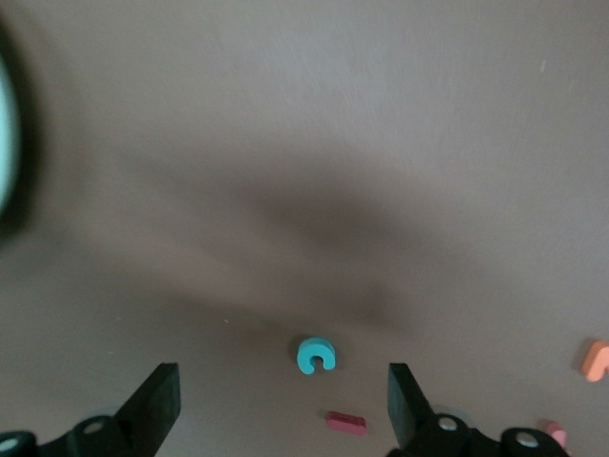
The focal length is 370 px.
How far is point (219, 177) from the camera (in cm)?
22.2
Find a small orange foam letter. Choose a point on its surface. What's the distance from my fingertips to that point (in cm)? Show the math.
Where the fingertips would meet: at (284, 372), depth ≈ 16.4 cm
Small orange foam letter: at (595, 366), depth ≈ 23.6 cm
Ahead = object depth - fingertip depth = 23.6 - 16.4 = 7.2 cm
Right of the fingertips ≈ 19.6 cm
Down from the fingertips ≈ 2.4 cm
Total distance = sqrt(ahead^2 + right^2 + down^2) = sqrt(7.2^2 + 19.6^2 + 2.4^2) = 21.0 cm
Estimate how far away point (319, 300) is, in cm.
24.1
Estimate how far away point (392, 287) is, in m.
0.23
